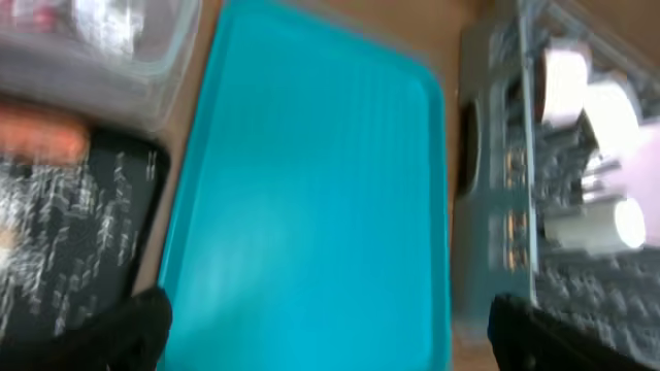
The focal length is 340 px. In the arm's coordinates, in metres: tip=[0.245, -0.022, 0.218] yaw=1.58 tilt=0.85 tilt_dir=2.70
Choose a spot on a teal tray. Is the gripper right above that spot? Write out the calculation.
Teal tray: pixel (303, 281)
Spot straight below the gripper: (214, 291)
Error right in the image ≈ 0.082 m
Error up in the image ≈ 0.009 m
Image right, in the arm's axes = (cos(yaw), sin(yaw)) = (cos(1.58), sin(1.58)) = (-0.009, 1.000)
Image up, in the arm's axes = (-sin(yaw), cos(yaw)) = (-1.000, -0.009)
Move = error right * image right + error up * image up = 0.082 * (-0.009, 1.000) + 0.009 * (-1.000, -0.009) = (-0.010, 0.082) m
Goal = tip + move = (0.245, -0.022) + (-0.010, 0.082) = (0.235, 0.060) m
Distance to move = sqrt((-0.010)^2 + 0.082^2) = 0.083 m
Lined up (within 0.02 m)? 0.083 >= 0.02, so no
